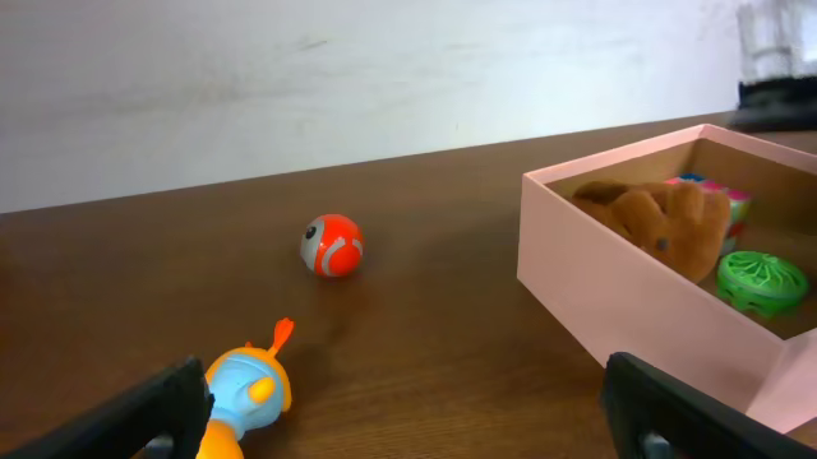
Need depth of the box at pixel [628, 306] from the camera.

0.241 m

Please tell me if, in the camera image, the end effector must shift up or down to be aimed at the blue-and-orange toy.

down

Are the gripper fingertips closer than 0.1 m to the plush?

no

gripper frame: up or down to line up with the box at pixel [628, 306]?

down

